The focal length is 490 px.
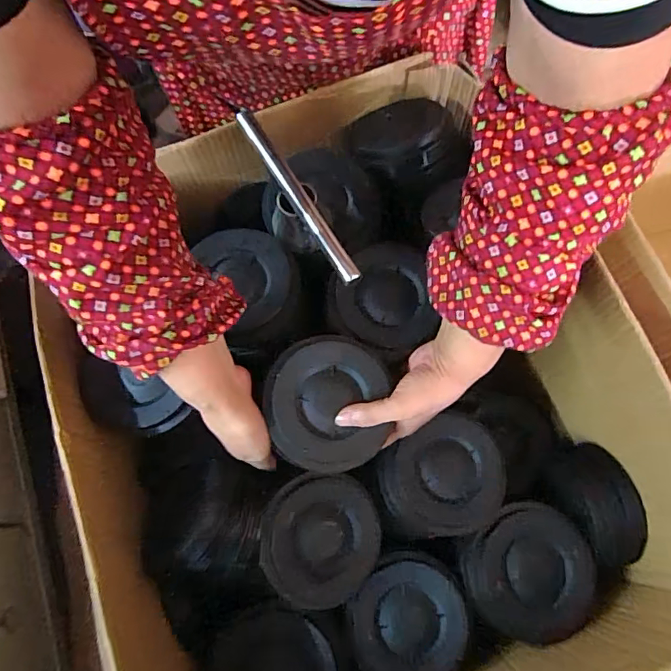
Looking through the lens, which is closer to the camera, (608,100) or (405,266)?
(608,100)

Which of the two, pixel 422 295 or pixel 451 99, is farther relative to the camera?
pixel 451 99

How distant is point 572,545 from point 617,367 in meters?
0.181

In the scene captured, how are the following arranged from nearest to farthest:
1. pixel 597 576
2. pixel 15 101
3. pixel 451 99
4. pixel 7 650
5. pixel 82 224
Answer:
pixel 15 101
pixel 82 224
pixel 7 650
pixel 597 576
pixel 451 99

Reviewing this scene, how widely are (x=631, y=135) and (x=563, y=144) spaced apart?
0.037 meters

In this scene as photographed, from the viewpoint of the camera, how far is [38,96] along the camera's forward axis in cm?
26.4

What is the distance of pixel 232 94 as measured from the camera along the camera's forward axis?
0.596 meters

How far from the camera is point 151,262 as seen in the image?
332 mm

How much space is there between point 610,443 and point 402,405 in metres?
0.234

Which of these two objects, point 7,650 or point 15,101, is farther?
point 7,650

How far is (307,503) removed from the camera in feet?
1.548

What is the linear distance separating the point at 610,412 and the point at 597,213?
24.7 centimetres

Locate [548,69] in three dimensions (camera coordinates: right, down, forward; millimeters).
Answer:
(124, -155, 283)

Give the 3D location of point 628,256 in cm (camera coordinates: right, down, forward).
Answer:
(28.9, -7.8, 47.9)

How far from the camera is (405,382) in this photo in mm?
440

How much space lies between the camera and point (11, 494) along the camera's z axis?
0.495 meters

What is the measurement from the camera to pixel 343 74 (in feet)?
1.694

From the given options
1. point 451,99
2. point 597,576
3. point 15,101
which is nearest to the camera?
point 15,101

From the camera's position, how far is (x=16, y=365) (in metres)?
0.598

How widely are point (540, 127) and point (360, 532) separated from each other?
0.386 meters

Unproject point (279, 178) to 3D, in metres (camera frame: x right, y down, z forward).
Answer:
(-0.052, -0.145, 0.448)

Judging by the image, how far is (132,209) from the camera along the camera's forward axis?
1.012 ft

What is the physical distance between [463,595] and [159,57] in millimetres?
523
